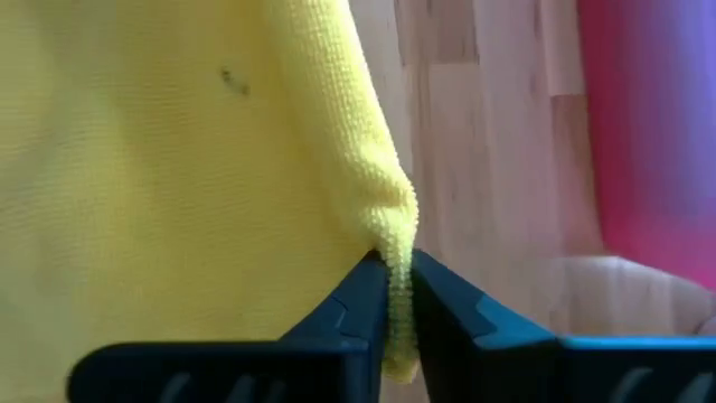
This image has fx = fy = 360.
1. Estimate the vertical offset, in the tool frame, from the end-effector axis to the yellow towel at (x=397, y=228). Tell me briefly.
Offset is 1.5 centimetres up.
